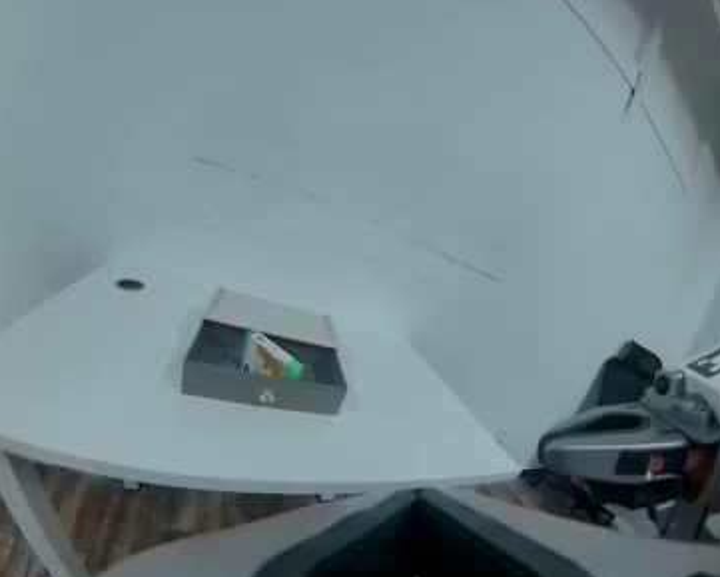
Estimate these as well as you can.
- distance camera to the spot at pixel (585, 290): 108.5 centimetres
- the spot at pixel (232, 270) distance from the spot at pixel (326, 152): 37.6 centimetres
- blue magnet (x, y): not visible
